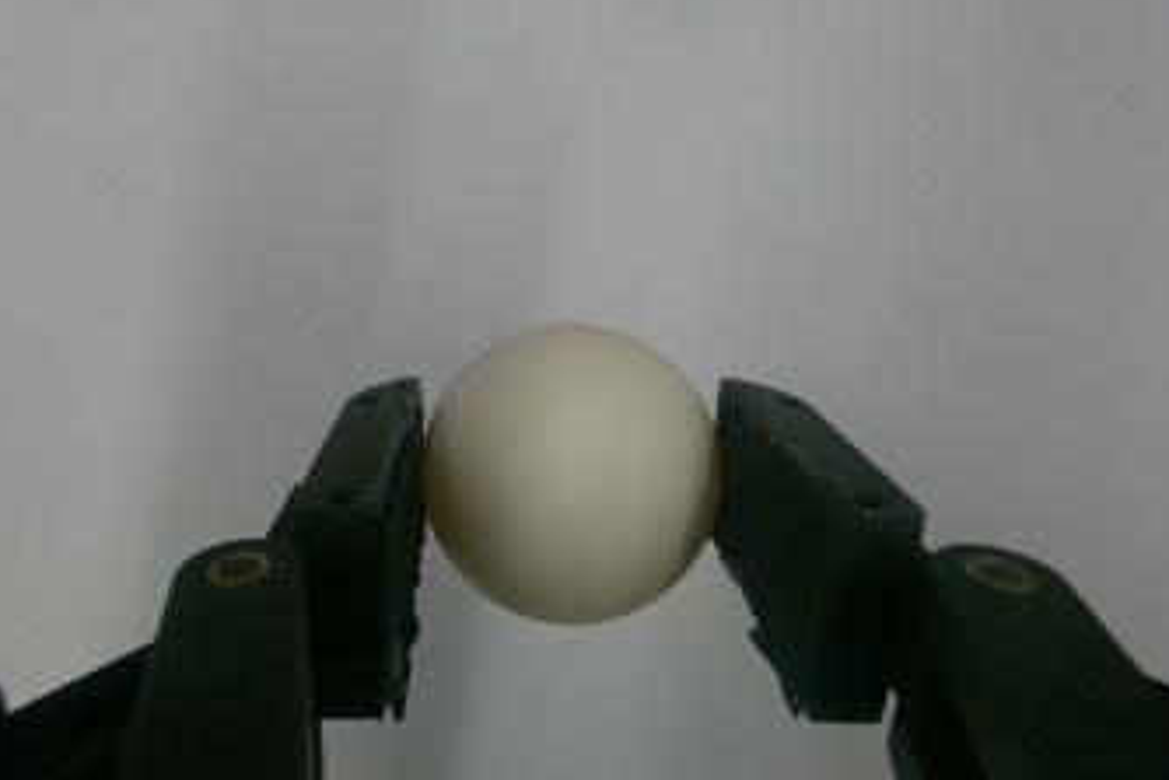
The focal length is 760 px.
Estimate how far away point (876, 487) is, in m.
0.066
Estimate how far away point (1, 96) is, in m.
0.258
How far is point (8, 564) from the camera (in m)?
0.249
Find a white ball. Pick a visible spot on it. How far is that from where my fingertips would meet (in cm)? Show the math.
Where the fingertips would meet: at (568, 442), depth: about 11.4 cm
White ball: at (572, 452), depth: about 8.0 cm
Forward = object depth - fingertip depth = 8.0 - 11.4 = -3.4 cm
Right of the fingertips: about -0.2 cm
Down from the fingertips: about -0.1 cm
Straight-line distance = sqrt(forward^2 + right^2 + down^2) = sqrt((-3.4)^2 + (-0.2)^2 + (-0.1)^2) = 3.4 cm
